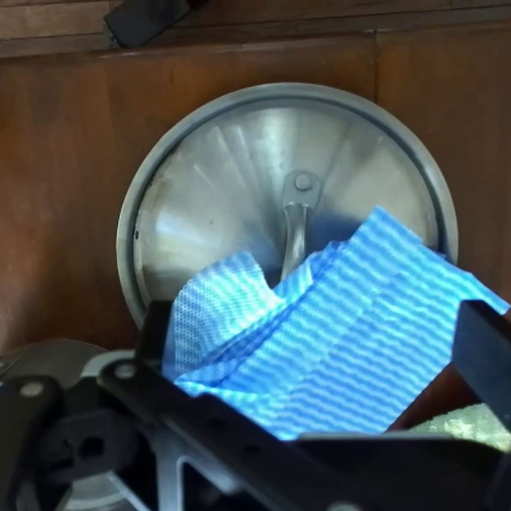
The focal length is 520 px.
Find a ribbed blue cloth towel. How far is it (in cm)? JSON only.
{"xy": [320, 350], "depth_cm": 23.9}
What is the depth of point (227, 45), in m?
0.279
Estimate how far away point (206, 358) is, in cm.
24.2
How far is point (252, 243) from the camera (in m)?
0.300
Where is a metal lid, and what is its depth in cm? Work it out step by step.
Position in the image: (289, 144)
Edges: (119, 221), (431, 158)
Span in pixels = √((431 − 119)² + (221 − 158)²) = 318 px
Actual span ≈ 17.5 cm
Distance from the camera = focal length × actual span ÷ span in pixels = 520 × 17.5 ÷ 318 = 28.6 cm
